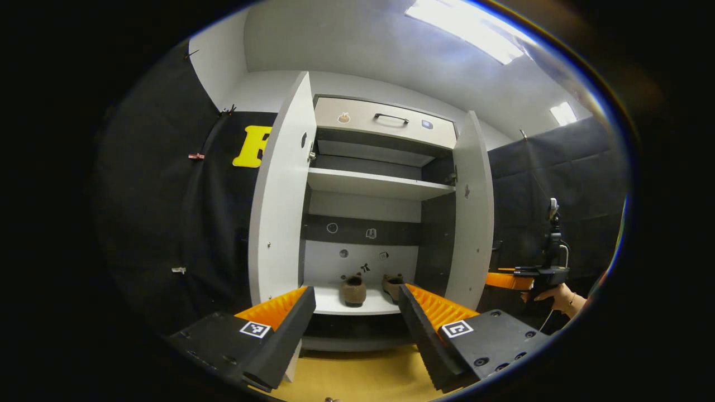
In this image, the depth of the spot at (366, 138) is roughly 22in.
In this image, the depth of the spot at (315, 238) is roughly 27in.
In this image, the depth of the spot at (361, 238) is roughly 28in.
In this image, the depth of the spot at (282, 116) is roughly 9in.
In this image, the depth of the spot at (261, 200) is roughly 8in.
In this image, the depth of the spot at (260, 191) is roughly 8in.
